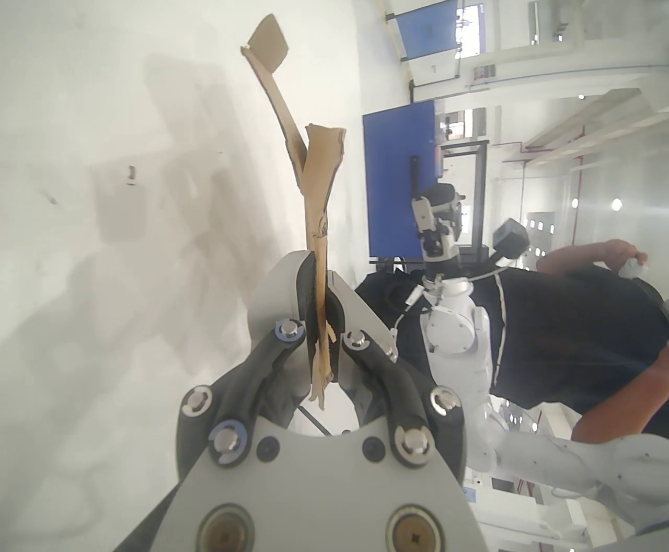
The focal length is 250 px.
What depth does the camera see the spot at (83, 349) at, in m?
0.12

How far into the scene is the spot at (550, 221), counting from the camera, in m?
5.90

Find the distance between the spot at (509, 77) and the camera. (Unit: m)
4.11

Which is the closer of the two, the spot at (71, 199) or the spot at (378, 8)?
spot at (71, 199)

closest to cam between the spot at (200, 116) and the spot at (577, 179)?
spot at (200, 116)

